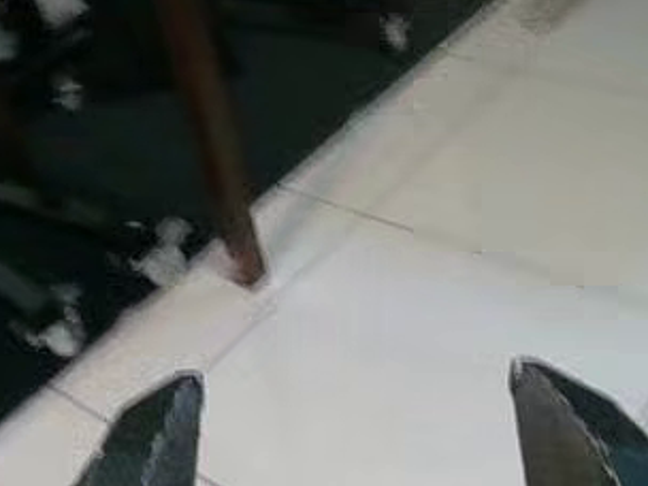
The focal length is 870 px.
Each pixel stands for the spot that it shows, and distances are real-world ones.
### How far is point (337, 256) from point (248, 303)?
0.16 meters.

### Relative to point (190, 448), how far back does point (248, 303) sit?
1.19 meters.

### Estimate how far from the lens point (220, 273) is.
1.36 meters.

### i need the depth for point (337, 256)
1.35 meters.

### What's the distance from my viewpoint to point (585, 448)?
0.09 meters.

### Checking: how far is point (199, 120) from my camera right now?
1.14 meters.

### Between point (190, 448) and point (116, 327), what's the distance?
1.24 meters.

